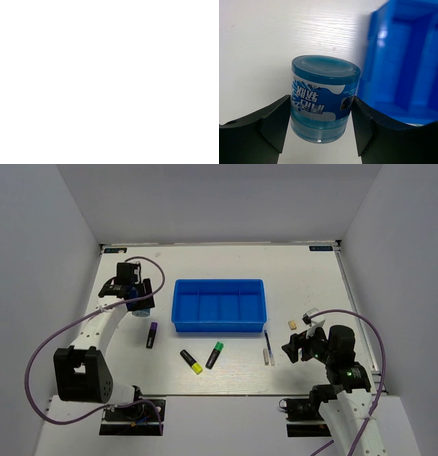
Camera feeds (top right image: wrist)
[request] Determine whether the spot at pixel x=260, y=99 is positioned farther from the camera than the spot at pixel x=303, y=69.
[reply] yes
[request] Who is nearer to the camera, the small blue-white bottle at x=322, y=99 or the spot at pixel x=312, y=9?
[reply] small blue-white bottle at x=322, y=99
[request] Length of the straight line joining the small blue-white bottle at x=322, y=99 and the spot at pixel x=237, y=29, in millimeters?
[reply] 259
[request] is the spot at pixel x=300, y=125 nearer to camera compared to the spot at pixel x=426, y=34
[reply] yes
[request] Distance of the spot at pixel x=237, y=29 from the lens, in millimeters?
[reply] 262
[request] For this image, determine the depth of the spot at pixel x=432, y=54. Measure in millimeters.
[reply] 282
[request] Let me check the distance from the spot at pixel x=426, y=34 to the spot at pixel x=300, y=125. Measure in millimeters.
[reply] 256
[request] How far from the spot at pixel x=260, y=99 is the spot at pixel x=303, y=69, in millimeters?
[reply] 235
